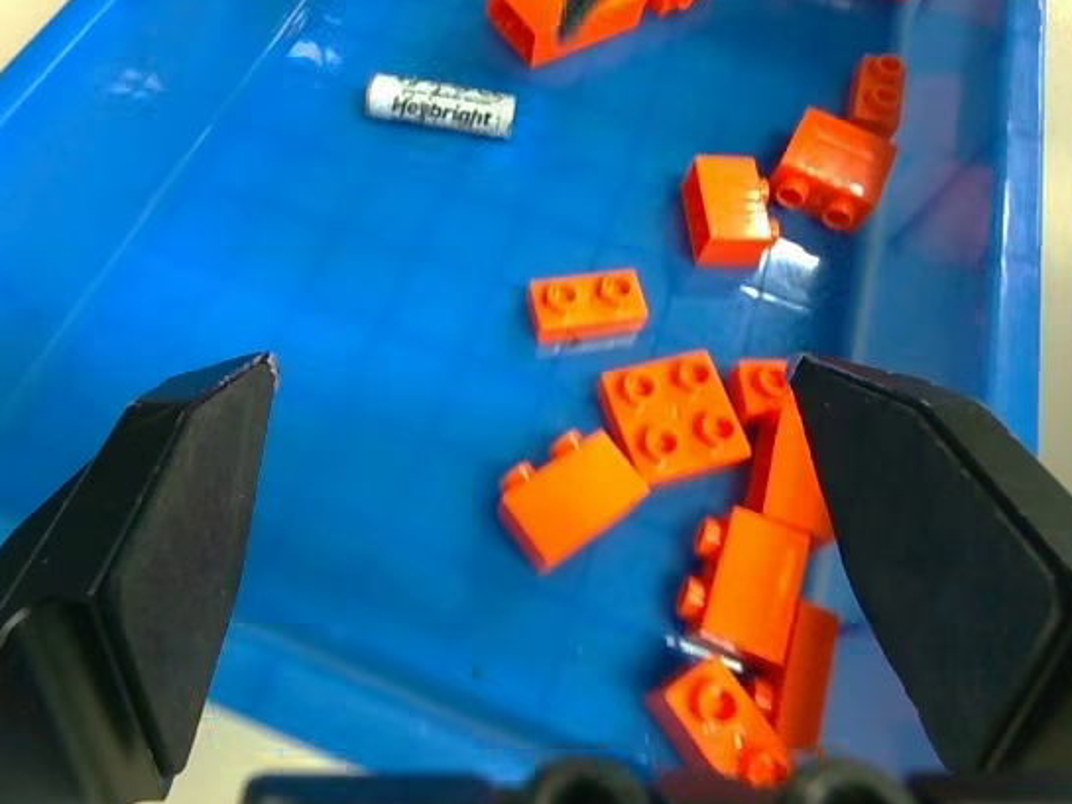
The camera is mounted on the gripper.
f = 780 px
Q1. How wide is the small studded plastic blocks seen at <671, 417> where the fingers would close on it (inches)? No need to be exact. Tell me briefly.
A1. I'd put it at 1 inch.

Q2. Depth estimate for the slim cylindrical battery seen at <441, 105>, please. [inches] No need to be exact. Tell me briefly.
A2. It's 9 inches away.

